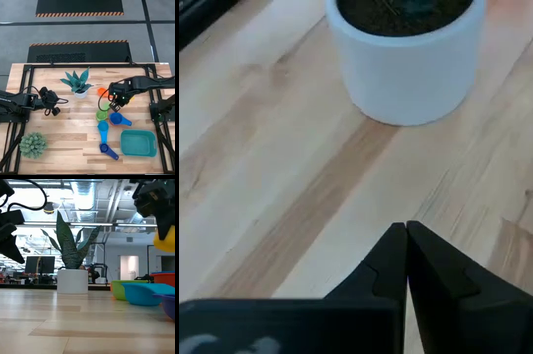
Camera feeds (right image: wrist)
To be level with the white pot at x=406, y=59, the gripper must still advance 3.7 in.
